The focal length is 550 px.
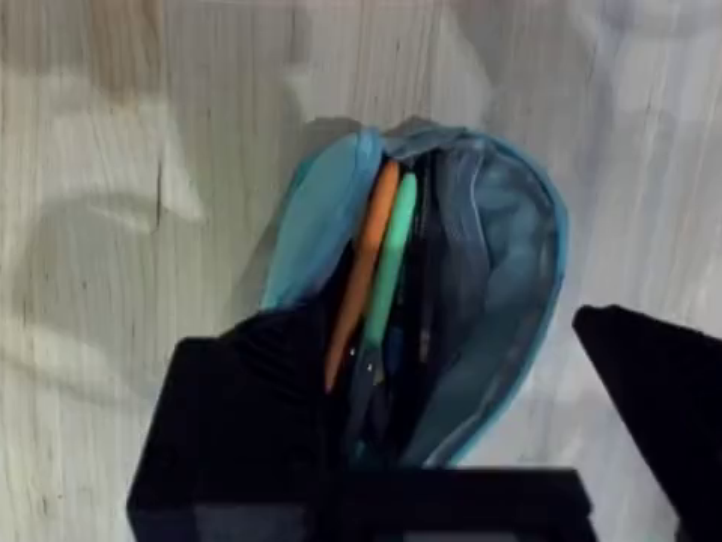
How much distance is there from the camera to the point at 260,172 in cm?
26.9

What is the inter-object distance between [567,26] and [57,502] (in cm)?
36.9

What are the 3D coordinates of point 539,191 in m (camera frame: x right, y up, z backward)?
(0.073, 0.032, -0.230)

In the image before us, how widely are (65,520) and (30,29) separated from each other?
0.241 m

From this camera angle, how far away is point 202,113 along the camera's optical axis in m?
0.255

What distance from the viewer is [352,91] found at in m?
0.274

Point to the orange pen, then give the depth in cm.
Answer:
[361, 271], 25.3 cm

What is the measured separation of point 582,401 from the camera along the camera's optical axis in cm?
36.8

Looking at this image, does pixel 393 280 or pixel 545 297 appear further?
pixel 393 280

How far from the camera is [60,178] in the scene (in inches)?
9.52

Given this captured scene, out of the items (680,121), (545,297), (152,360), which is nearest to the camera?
(545,297)

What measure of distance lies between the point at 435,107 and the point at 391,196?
6.9 centimetres

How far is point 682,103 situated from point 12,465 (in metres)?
0.420

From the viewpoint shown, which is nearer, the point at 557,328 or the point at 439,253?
the point at 439,253

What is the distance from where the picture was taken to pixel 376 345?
0.848 feet

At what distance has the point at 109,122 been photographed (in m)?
0.243

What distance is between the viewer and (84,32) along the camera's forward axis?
232 millimetres

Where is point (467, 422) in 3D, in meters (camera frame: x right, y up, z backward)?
(0.044, -0.064, -0.234)
